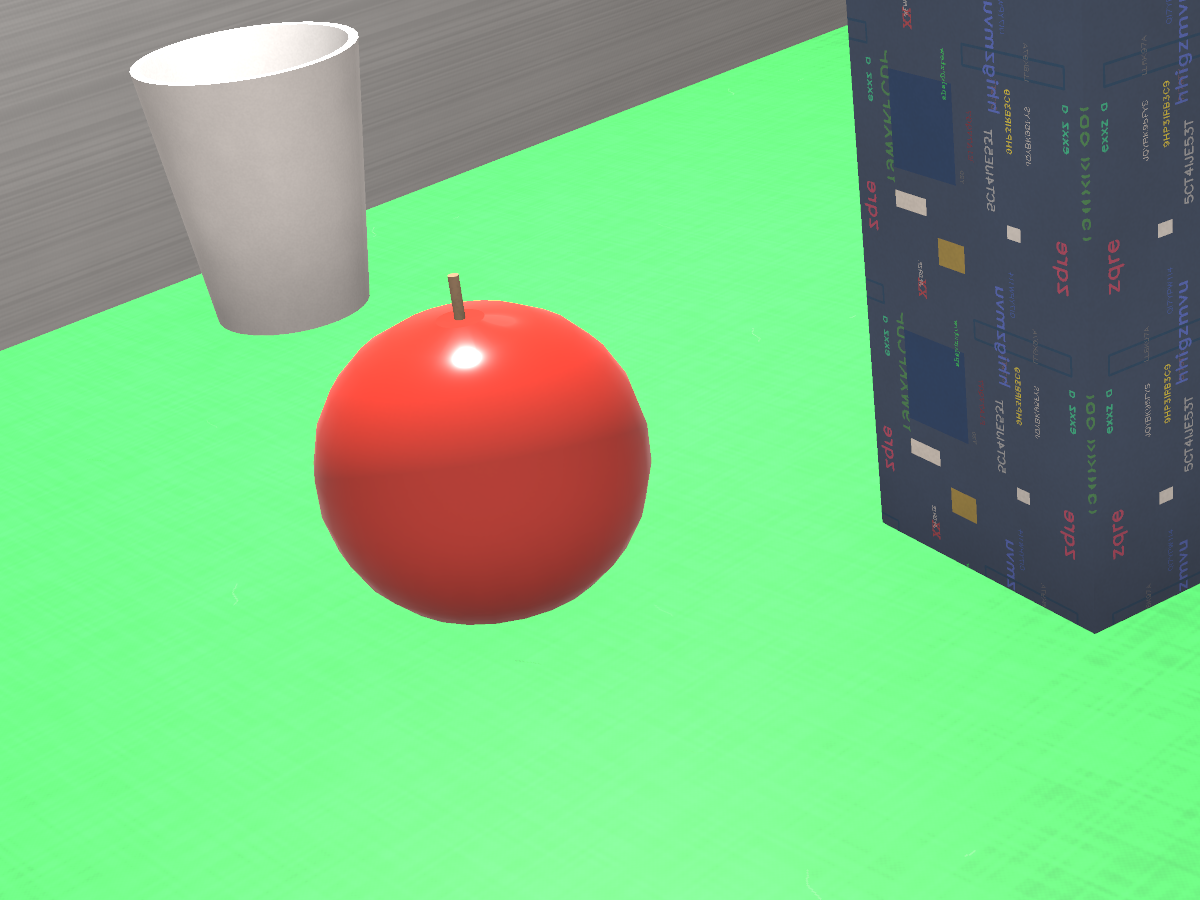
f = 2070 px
Find the depth of the cup near <266, 168>. No need to be exact.
=> 63 cm
Tell me the distance from the viewpoint to pixel <885, 464>. No need to be exact.
=> 48 cm
From where the camera stands, is pixel <962, 477> or pixel <65, 204> closer?
=> Pixel <962, 477>
does the camera sit more than 20 cm from pixel <1144, 557>
(yes/no)
=> Yes
Is pixel <557, 588> less than 98 cm out from the lens? (yes/no)
=> Yes
Checking: how far is pixel <857, 252> from my camera right now? No need to be exact.
=> 66 cm
How far does the camera sit from pixel <652, 497>? No need to be exact.
=> 52 cm
